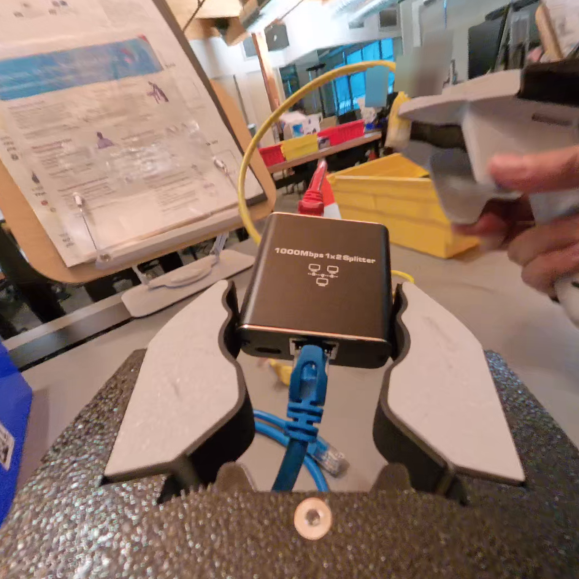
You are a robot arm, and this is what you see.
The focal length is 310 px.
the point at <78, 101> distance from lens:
45.1 centimetres.
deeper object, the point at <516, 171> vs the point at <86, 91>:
The point at <86, 91>.
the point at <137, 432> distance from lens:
6.7 centimetres.
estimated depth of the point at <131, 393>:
7.7 centimetres.
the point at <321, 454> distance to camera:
18.8 centimetres.
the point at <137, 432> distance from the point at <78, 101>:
53.2 centimetres.
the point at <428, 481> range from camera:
6.1 centimetres.
